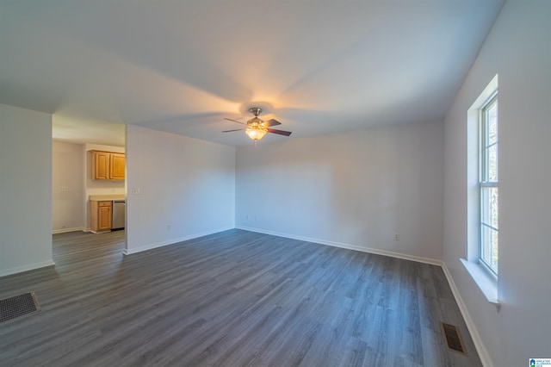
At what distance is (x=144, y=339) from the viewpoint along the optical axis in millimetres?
1800

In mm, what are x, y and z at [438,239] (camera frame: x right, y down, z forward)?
(2858, 973, 3500)

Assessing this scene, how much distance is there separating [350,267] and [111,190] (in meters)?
7.33

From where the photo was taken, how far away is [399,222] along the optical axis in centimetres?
384

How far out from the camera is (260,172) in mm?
5770

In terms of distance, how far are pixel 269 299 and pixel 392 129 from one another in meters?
3.73

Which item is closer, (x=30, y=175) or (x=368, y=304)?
(x=368, y=304)

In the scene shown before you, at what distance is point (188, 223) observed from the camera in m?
5.06

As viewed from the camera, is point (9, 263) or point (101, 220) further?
point (101, 220)

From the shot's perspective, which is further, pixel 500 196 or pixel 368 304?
pixel 368 304

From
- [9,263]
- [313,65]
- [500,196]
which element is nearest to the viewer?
[500,196]

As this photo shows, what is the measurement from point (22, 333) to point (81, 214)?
212 inches

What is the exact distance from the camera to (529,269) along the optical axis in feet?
3.45

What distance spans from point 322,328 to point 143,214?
13.1ft

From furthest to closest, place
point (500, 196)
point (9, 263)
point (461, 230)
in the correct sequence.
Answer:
1. point (9, 263)
2. point (461, 230)
3. point (500, 196)

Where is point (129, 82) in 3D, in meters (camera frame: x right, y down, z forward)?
(-1.65, -1.15, 2.26)

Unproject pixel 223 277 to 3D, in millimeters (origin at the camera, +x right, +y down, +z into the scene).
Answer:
(-785, 1421, 3012)

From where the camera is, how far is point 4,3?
1285 millimetres

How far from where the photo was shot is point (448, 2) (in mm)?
1264

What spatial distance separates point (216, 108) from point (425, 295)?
3824 mm

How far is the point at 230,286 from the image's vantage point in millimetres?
2758

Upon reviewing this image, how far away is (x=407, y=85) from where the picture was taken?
2.33m

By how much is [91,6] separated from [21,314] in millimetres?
3089
